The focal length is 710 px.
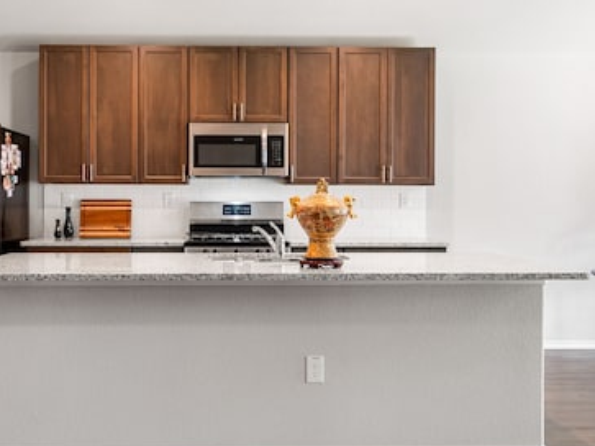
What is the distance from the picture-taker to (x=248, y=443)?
2.93 meters

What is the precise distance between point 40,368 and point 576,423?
2.52m

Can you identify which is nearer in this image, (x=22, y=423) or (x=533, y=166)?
(x=22, y=423)

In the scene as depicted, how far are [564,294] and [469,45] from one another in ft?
6.55

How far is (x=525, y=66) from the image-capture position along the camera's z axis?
214 inches

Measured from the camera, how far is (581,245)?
5.54 metres

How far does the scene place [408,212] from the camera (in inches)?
213

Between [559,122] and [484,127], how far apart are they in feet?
1.87

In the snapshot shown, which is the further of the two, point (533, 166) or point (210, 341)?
point (533, 166)

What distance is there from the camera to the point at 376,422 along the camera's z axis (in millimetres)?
2977

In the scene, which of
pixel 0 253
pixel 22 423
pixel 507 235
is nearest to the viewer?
pixel 22 423

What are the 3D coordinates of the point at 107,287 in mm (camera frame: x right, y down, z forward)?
(-776, 264, 2842)

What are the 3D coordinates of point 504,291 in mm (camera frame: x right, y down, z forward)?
(846, 279, 2989)

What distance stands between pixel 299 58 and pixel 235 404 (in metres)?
2.80

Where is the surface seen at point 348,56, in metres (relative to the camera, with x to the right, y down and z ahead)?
(0.35, -1.17, 4.99)

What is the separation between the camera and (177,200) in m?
5.24

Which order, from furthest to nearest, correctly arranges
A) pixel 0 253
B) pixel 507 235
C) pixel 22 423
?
pixel 507 235, pixel 0 253, pixel 22 423

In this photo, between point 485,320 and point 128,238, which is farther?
point 128,238

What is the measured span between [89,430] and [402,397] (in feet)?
4.25

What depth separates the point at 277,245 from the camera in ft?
11.0

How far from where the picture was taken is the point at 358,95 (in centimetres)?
500

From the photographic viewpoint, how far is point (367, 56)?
5.00 m

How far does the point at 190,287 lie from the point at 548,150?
3587mm
